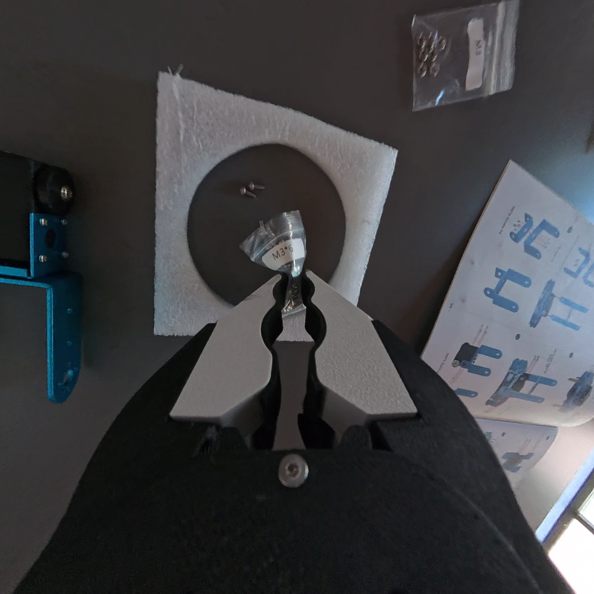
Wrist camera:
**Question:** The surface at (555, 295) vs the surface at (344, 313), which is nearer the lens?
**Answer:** the surface at (344, 313)

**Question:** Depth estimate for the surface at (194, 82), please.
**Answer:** 10.3 centimeters

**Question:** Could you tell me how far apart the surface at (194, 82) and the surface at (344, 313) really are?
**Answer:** 11.3 centimeters

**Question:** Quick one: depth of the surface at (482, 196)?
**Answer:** 17.2 centimeters

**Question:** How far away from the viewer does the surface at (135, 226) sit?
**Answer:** 12.5 centimeters

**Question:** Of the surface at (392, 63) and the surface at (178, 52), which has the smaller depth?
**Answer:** the surface at (178, 52)

